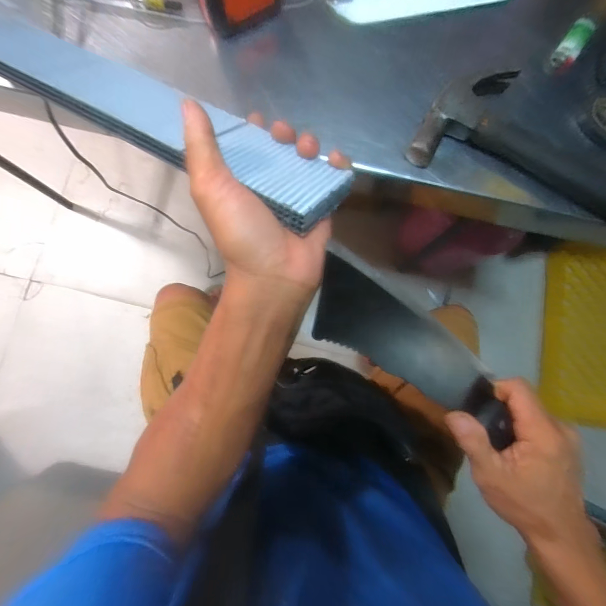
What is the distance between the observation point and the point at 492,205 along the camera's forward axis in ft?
1.916

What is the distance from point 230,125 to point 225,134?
16mm

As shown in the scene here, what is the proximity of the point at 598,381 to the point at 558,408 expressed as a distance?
137mm

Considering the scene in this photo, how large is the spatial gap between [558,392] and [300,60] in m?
1.160

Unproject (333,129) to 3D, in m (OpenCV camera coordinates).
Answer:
(0.031, -0.182, 0.350)

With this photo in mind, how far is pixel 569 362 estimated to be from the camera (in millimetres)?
1029

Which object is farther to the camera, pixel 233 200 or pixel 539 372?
pixel 539 372

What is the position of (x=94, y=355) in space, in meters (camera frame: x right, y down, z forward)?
(-0.655, 0.162, 1.077)

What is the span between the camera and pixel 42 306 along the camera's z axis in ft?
3.367

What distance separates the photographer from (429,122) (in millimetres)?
325

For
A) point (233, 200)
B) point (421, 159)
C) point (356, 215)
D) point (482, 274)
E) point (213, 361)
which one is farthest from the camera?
point (482, 274)

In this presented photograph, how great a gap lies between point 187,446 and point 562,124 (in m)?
0.483

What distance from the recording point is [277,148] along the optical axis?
0.811 ft

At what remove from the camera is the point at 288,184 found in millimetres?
218

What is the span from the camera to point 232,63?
0.349m

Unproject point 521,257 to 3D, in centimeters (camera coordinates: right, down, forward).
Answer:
(67.8, -14.3, 104.0)

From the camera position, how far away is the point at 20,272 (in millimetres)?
1010

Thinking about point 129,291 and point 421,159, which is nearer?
point 421,159

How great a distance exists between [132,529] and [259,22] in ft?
1.553

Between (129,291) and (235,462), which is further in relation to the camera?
(129,291)

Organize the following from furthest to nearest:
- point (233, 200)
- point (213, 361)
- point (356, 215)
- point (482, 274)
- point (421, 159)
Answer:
1. point (482, 274)
2. point (356, 215)
3. point (421, 159)
4. point (213, 361)
5. point (233, 200)

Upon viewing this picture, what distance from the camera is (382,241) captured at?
102.2cm

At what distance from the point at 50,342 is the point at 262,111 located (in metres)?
1.057
